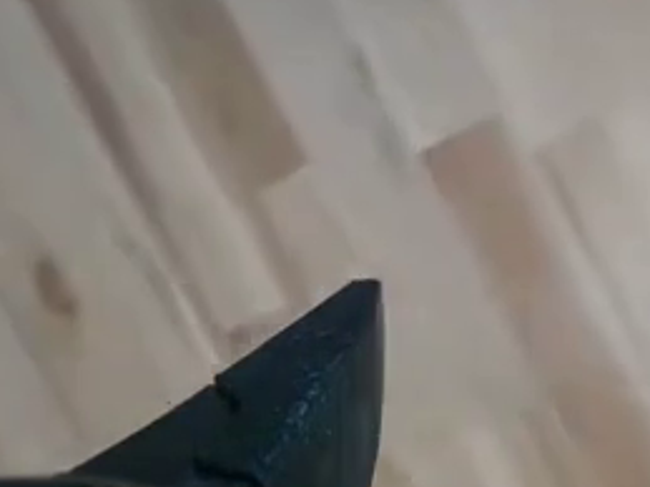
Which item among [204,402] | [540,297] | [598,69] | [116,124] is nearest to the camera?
[204,402]

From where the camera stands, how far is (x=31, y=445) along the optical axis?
0.45 m

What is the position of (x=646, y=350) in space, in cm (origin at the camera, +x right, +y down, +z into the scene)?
(13.2, 4.4, 32.3)

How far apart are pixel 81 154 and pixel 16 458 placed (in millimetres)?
166

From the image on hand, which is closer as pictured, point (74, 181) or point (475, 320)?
point (475, 320)

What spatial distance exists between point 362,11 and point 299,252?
110 mm

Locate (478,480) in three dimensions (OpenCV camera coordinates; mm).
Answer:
(69, 105, 365)

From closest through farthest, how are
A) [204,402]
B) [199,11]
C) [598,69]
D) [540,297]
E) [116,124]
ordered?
[204,402]
[598,69]
[540,297]
[199,11]
[116,124]

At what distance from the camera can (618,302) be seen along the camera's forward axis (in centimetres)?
32.3

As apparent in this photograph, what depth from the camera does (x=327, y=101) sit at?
1.152 feet

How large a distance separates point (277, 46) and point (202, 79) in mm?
39

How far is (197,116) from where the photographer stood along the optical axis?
1.236 ft

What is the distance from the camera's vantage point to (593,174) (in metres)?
0.32

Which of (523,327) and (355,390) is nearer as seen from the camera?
(355,390)

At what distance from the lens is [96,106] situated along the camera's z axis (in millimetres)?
395

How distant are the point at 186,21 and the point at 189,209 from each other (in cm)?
8.5

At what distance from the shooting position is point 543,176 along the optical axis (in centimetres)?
32.3

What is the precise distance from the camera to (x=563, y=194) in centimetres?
32.1

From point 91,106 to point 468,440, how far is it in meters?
0.23

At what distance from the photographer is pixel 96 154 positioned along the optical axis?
40.1cm

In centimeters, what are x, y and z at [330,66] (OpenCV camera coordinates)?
(0.3, -7.5, 34.7)

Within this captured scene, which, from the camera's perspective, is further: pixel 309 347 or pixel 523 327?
pixel 523 327

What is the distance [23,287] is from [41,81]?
0.10 metres
